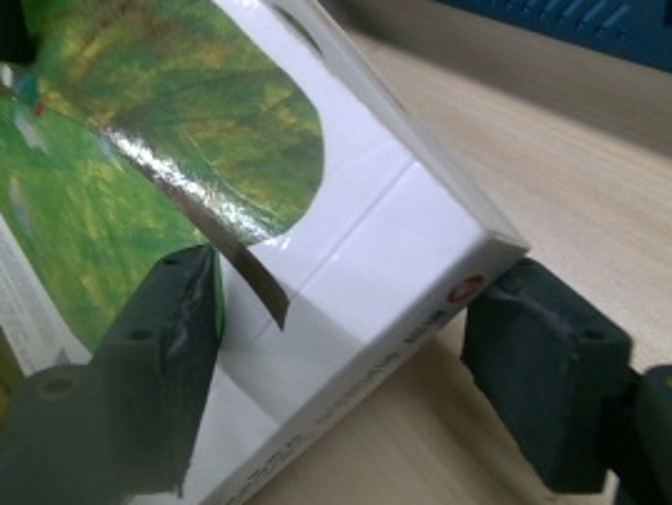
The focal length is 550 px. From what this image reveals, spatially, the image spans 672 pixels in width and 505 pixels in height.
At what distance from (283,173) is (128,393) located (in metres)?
0.042

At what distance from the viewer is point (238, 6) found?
9.5cm

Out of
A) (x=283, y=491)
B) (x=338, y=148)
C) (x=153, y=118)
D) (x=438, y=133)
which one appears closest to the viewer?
(x=338, y=148)

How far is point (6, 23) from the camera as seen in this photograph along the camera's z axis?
0.126m

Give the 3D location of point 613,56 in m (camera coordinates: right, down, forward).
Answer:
(0.082, -0.058, 0.167)

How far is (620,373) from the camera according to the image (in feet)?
0.227

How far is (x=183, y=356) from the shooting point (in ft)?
0.236

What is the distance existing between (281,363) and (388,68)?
0.146 metres

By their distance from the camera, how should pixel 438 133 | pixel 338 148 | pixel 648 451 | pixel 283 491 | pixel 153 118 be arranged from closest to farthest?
pixel 648 451 < pixel 338 148 < pixel 153 118 < pixel 283 491 < pixel 438 133

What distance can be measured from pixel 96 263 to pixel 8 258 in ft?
0.176

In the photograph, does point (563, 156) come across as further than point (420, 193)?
Yes

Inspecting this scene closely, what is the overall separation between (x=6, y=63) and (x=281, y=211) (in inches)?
4.36

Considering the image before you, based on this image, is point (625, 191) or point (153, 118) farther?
point (625, 191)

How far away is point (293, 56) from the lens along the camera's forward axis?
8.9 centimetres

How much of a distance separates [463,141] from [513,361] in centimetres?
10.5

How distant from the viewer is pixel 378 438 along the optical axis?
13.8 cm

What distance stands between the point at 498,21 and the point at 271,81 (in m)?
0.132

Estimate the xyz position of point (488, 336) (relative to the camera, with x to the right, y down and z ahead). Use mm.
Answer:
(24, 13, 88)

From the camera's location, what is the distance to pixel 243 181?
91mm

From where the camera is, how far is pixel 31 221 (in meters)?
0.138

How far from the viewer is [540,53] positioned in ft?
0.584

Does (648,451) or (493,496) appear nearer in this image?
(648,451)

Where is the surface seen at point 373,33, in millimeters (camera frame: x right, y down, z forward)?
(14, -86, 214)
